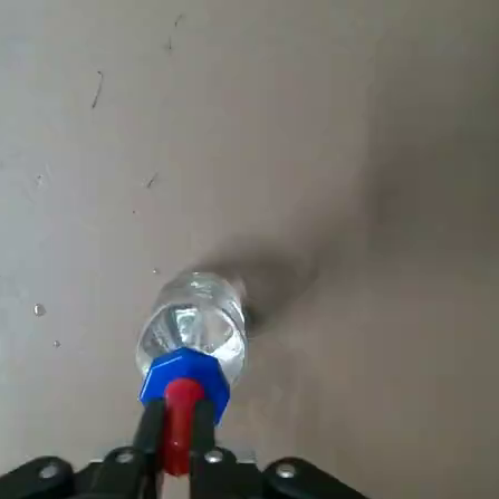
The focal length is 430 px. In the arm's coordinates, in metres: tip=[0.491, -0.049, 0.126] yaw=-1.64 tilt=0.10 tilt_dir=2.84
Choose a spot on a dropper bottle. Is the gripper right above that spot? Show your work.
Dropper bottle: at (194, 330)
Going straight down, the gripper lands at: (197, 312)
Offset right in the image ≈ 0.002 m
Offset up in the image ≈ 0.013 m (measured parallel to the ground, though from here the point appears below the landing spot)
Image right, in the arm's axes = (cos(yaw), sin(yaw)) = (cos(-1.64), sin(-1.64)) = (-0.069, -0.998)
Image up, in the arm's axes = (-sin(yaw), cos(yaw)) = (0.998, -0.069)
Move = offset right · image right + offset up · image up = 0.002 · (-0.069, -0.998) + 0.013 · (0.998, -0.069) = (0.013, -0.003) m
Target = tip + move = (0.491, -0.049) + (0.013, -0.003) = (0.504, -0.052) m
Distance to move = √(0.013² + (-0.003)²) = 0.013 m
Lined up (within 0.02 m)? 0.013 < 0.02, so yes
